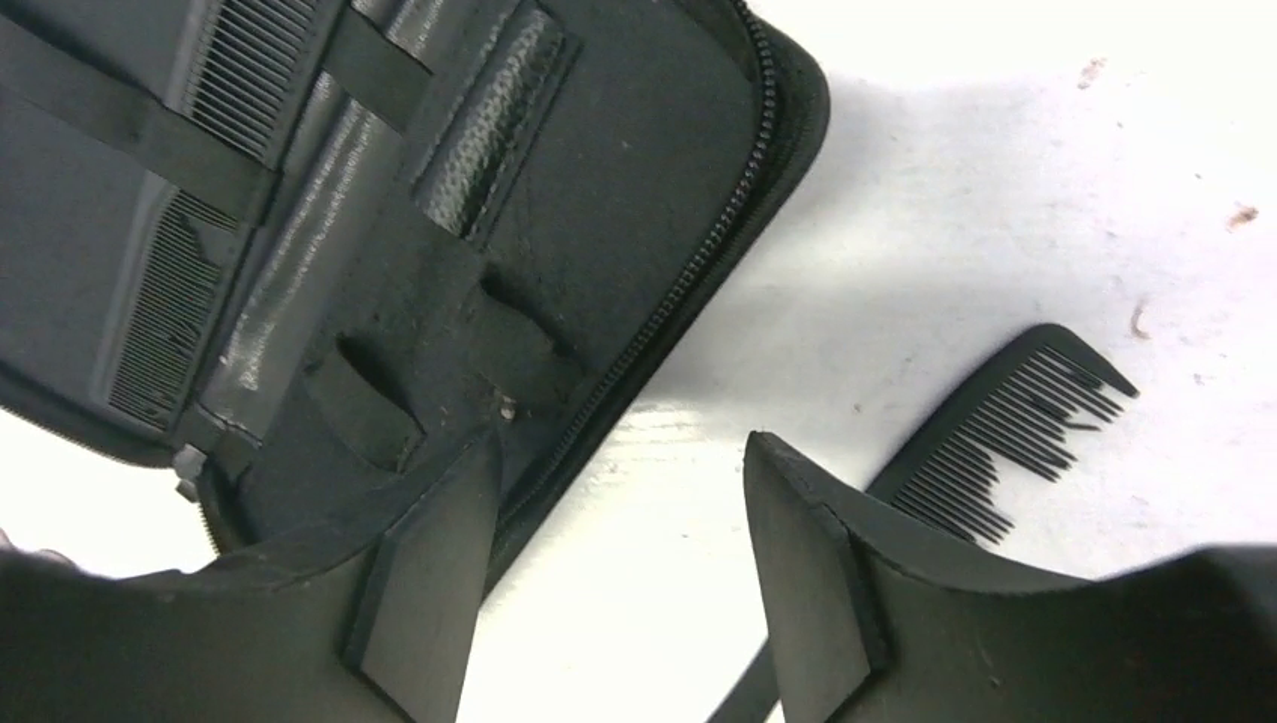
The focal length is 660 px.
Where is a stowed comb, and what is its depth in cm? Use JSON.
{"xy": [1030, 398], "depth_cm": 16.0}
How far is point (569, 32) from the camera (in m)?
0.141
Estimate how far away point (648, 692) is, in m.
0.216
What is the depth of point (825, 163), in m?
0.156
